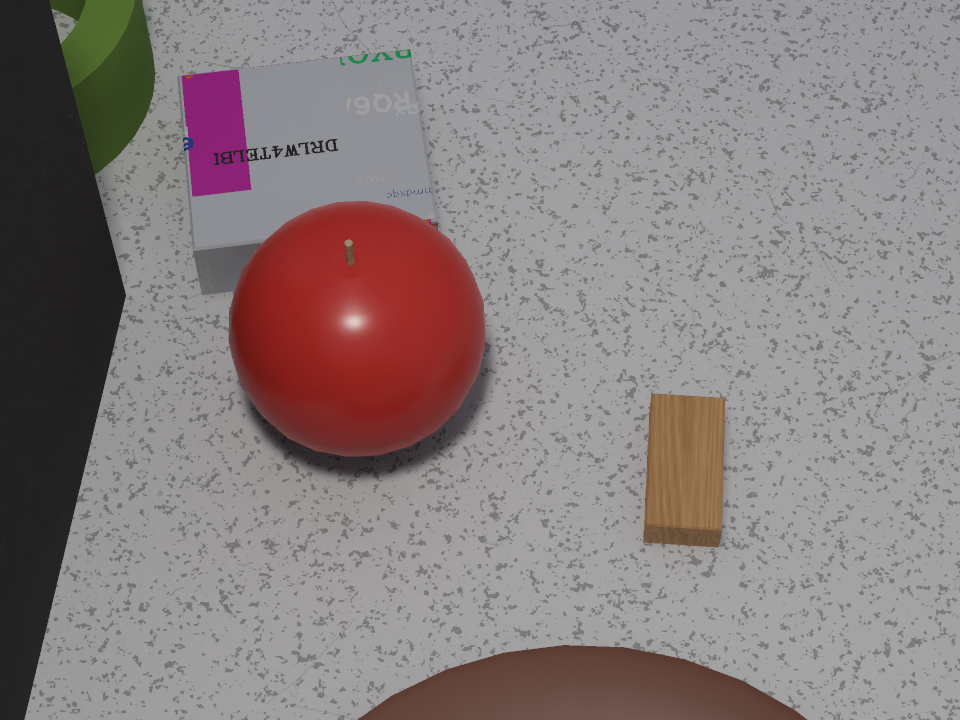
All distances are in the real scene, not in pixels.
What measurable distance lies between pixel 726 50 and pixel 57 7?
0.244 meters

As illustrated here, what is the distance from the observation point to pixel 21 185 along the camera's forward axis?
2.039ft

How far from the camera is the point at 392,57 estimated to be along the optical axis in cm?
77.6

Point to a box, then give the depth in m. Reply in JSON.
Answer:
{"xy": [296, 150], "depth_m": 0.756}

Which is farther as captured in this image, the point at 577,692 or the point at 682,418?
the point at 682,418

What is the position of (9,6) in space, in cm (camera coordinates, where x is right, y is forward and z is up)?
(-12.4, 59.4, 9.3)

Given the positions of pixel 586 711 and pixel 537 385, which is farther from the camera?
pixel 537 385

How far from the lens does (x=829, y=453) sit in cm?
72.4

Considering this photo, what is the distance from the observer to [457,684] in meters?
0.668

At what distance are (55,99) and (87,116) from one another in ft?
0.373

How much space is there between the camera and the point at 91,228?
27.69 inches

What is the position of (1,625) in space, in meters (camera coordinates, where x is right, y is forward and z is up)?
(-0.136, 0.643, -0.076)

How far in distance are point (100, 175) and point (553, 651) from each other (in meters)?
0.244

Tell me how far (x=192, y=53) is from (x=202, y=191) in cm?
8.7

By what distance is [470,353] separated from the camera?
2.264 ft

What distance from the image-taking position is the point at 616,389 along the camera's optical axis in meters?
0.737

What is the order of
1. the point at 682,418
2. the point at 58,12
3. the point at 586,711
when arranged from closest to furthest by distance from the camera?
the point at 586,711
the point at 682,418
the point at 58,12

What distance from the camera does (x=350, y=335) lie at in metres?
0.668
